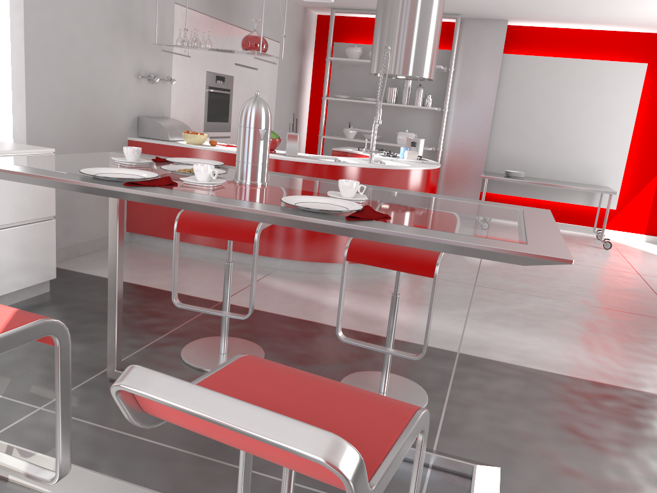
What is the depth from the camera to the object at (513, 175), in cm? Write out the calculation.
Edges: (505, 175), (524, 175)
True span parallel to the image plane ≈ 25.1 cm
Span in pixels = 524 - 505 = 19 px
Focal length ≈ 570 px
Depth = focal length * true span / span in pixels = 570 * 25.1 / 19 = 753.0 cm
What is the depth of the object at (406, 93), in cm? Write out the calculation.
Edges: (408, 79), (404, 104)
True span parallel to the image plane ≈ 33.3 cm
Span in pixels = sqrt((408 - 404)^2 + (104 - 79)^2) = 25 px
Depth = focal length * true span / span in pixels = 570 * 33.3 / 25 = 759.2 cm
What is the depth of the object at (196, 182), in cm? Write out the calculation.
Edges: (180, 178), (225, 182)
True span parallel to the image plane ≈ 13.5 cm
Span in pixels = sqrt((225 - 180)^2 + (182 - 178)^2) = 45 px
Depth = focal length * true span / span in pixels = 570 * 13.5 / 45 = 171.0 cm
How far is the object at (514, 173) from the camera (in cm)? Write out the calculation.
Edges: (504, 173), (524, 173)
True span parallel to the image plane ≈ 25.4 cm
Span in pixels = 524 - 504 = 20 px
Depth = focal length * true span / span in pixels = 570 * 25.4 / 20 = 723.9 cm
